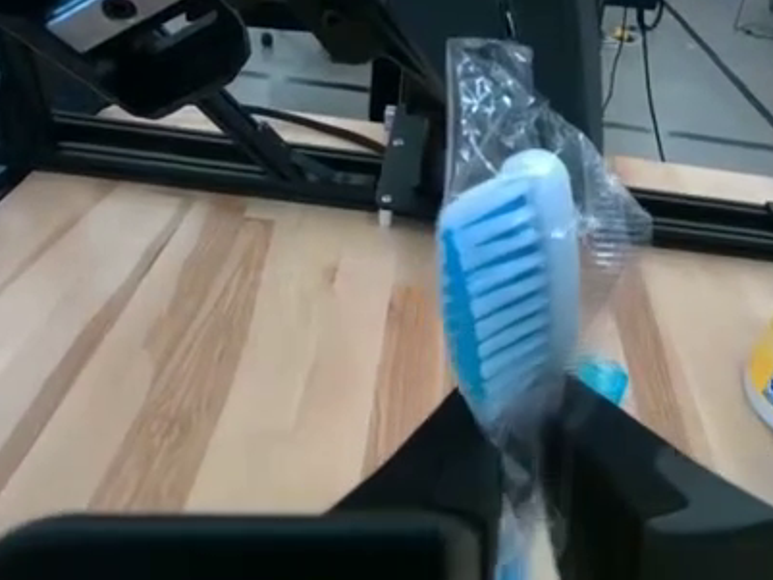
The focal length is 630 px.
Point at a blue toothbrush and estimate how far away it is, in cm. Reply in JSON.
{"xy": [513, 311], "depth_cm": 8.0}
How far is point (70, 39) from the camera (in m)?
0.131
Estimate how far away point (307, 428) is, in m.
0.371
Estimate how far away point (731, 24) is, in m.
4.764
